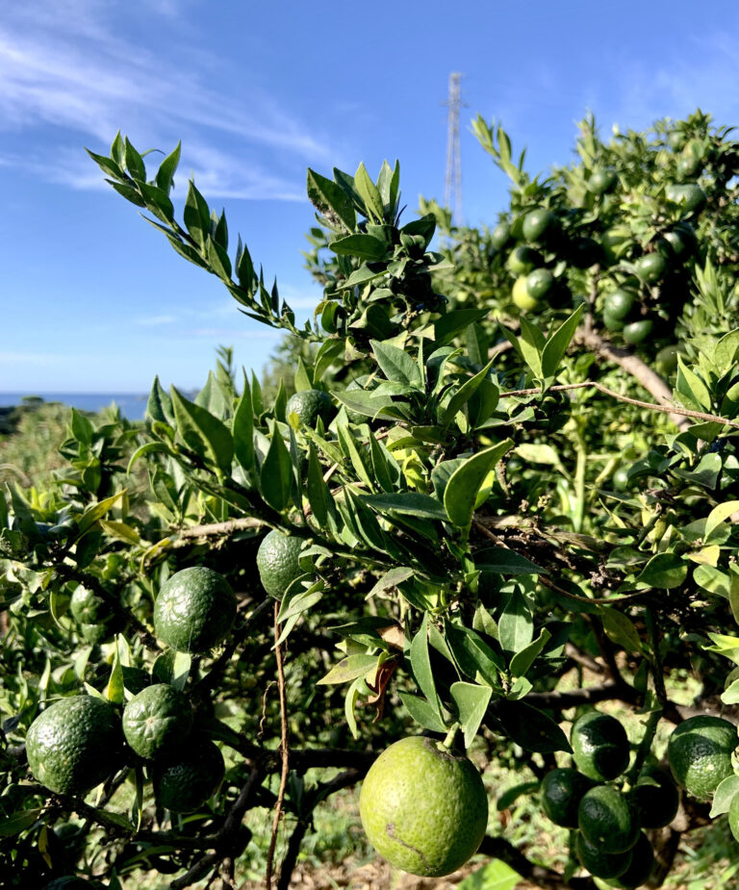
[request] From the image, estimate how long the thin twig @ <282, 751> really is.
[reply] 16.4 cm
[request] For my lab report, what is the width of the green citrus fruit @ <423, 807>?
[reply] 6.7 cm
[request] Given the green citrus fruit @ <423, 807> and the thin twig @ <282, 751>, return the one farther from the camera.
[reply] the thin twig
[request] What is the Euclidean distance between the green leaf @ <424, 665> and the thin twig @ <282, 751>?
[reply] 13.0 cm
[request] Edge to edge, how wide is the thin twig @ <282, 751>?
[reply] 0.3 cm
